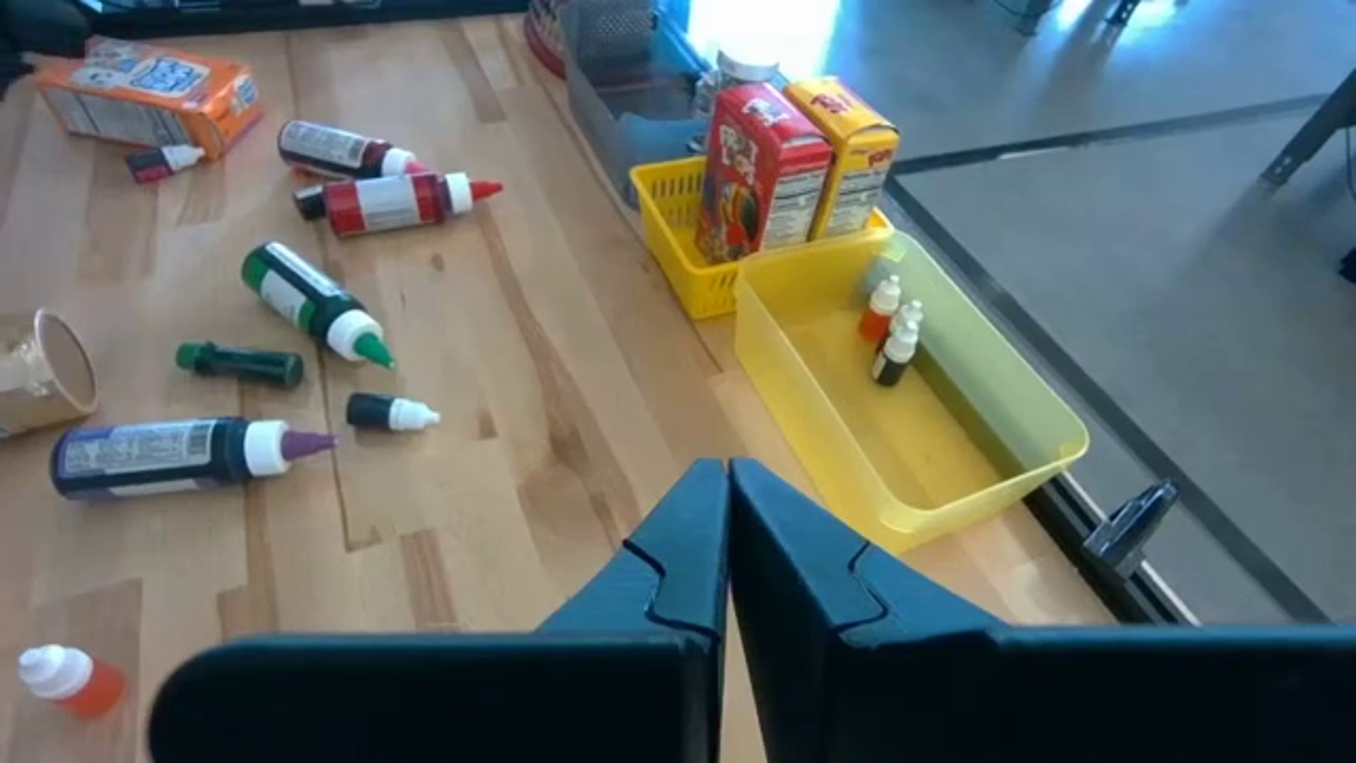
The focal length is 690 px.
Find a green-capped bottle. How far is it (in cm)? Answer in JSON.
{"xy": [284, 278], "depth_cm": 40.3}
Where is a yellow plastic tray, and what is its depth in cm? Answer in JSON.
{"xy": [924, 452], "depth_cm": 41.2}
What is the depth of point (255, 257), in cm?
41.1
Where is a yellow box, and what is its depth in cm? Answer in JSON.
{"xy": [863, 136], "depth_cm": 40.0}
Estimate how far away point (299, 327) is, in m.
0.400
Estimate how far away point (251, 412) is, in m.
0.381
